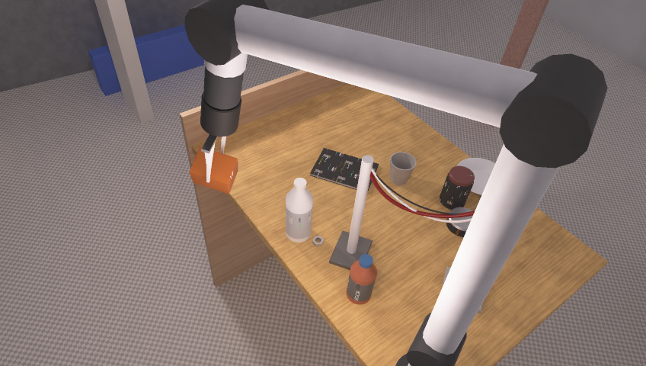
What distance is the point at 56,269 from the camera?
207.7 cm

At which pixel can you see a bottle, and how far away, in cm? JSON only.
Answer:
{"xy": [361, 280], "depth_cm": 104.8}

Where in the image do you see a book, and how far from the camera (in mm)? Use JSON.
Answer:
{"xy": [339, 168], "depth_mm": 1420}

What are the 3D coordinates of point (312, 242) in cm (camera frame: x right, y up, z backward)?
(-2.7, -15.7, -123.2)

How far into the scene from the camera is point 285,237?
1.244 m

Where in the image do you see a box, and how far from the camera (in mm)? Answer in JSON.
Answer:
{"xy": [219, 171], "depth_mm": 891}

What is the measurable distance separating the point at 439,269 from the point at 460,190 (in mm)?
228

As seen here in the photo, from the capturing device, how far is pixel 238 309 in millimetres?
2000

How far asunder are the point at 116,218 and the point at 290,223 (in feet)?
4.720

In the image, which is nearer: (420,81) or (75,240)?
(420,81)

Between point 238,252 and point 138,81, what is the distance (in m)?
1.225

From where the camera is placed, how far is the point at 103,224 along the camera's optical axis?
2260 millimetres

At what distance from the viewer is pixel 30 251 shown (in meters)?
2.133

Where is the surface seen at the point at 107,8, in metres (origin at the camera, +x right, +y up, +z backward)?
(-1.042, 0.843, -2.279)

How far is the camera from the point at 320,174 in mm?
1397

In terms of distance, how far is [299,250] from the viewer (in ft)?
3.997

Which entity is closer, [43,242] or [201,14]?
[201,14]

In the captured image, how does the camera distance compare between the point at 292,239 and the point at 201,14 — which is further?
the point at 292,239

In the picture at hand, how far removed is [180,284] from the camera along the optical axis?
2.063m

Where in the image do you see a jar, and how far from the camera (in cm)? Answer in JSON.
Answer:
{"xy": [457, 187], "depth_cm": 127.7}

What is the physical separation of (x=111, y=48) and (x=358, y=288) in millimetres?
2190
